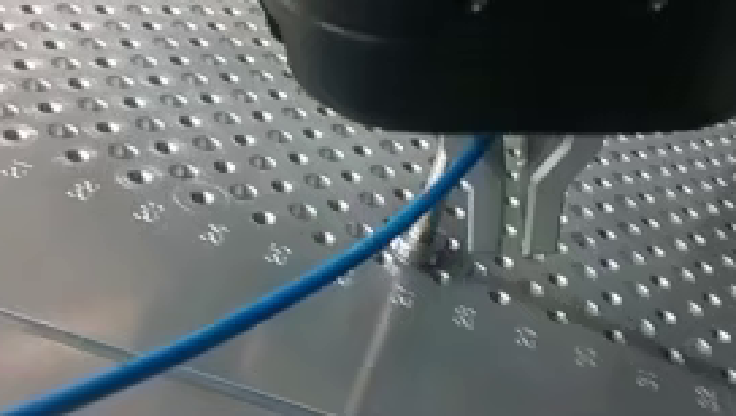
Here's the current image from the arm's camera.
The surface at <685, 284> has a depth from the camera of 30 cm.
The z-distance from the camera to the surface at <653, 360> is 26 cm.
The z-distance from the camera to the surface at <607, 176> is 35 cm.
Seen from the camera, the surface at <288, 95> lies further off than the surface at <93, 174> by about 7 cm.
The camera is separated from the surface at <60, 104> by 29 cm.
